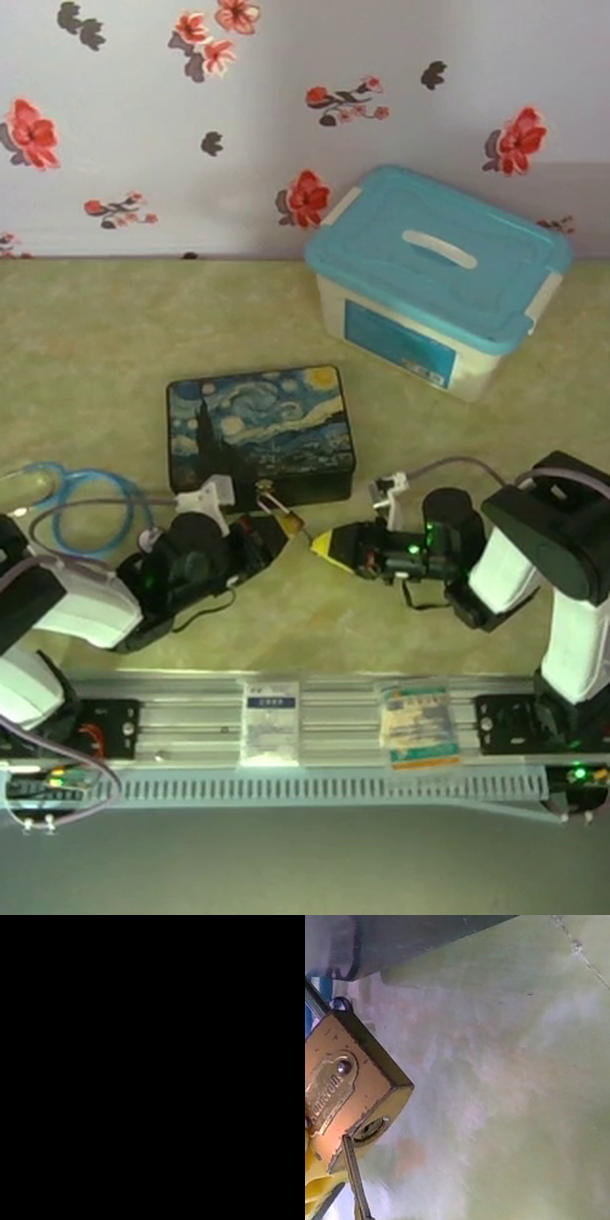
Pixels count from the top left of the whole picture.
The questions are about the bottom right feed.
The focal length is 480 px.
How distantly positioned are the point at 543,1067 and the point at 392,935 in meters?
0.062

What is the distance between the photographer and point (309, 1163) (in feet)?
0.383

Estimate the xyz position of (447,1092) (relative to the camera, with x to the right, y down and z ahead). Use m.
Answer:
(-0.004, 0.009, 0.167)

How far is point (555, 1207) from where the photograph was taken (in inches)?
4.53

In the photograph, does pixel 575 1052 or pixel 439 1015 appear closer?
pixel 575 1052

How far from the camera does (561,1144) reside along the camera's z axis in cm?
11.4

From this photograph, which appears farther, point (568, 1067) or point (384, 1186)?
point (384, 1186)

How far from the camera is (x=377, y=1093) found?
10.3 centimetres

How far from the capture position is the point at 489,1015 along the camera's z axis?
145 mm

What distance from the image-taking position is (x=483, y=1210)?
0.143 metres

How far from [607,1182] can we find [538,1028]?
4.1 cm

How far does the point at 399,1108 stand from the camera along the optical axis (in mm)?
113

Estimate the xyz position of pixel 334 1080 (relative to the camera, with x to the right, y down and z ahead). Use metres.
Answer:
(-0.028, 0.003, 0.107)

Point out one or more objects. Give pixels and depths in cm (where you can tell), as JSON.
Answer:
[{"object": "padlock", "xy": [346, 1086], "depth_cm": 10.6}, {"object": "key", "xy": [359, 1201]}]

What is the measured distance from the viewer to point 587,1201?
0.106 m

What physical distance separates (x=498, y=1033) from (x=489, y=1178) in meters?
0.042

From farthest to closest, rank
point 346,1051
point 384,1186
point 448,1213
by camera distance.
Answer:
point 384,1186 → point 448,1213 → point 346,1051
